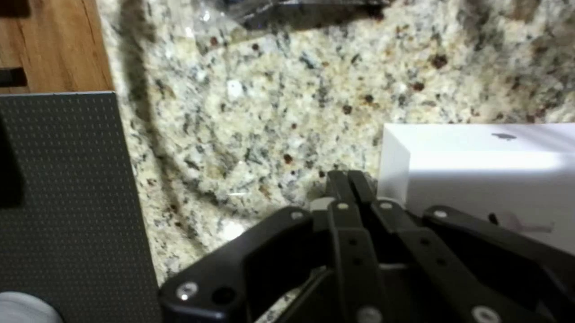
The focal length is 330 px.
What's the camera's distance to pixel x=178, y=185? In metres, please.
It's 0.193 m away.

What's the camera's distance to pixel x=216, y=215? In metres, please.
It's 0.200 m away.

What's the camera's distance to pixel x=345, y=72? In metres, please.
It's 0.167 m away.

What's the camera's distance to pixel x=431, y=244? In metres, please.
It's 0.097 m away.

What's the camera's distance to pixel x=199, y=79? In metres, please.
It's 0.169 m away.

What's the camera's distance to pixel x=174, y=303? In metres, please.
It's 0.080 m away.

